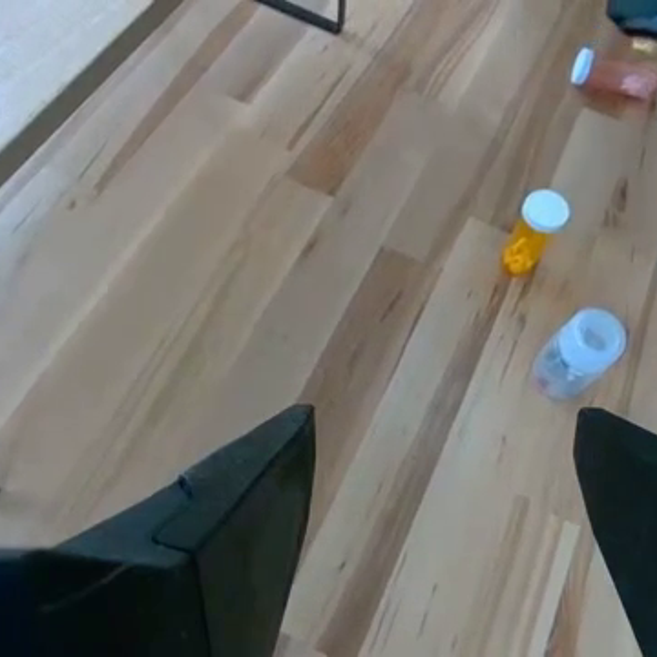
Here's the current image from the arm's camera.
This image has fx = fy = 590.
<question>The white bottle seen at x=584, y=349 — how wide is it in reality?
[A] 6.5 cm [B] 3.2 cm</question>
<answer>[B] 3.2 cm</answer>
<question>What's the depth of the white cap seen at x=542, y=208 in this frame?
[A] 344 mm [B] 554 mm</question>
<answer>[A] 344 mm</answer>
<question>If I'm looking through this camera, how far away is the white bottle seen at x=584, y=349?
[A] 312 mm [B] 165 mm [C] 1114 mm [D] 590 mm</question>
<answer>[A] 312 mm</answer>
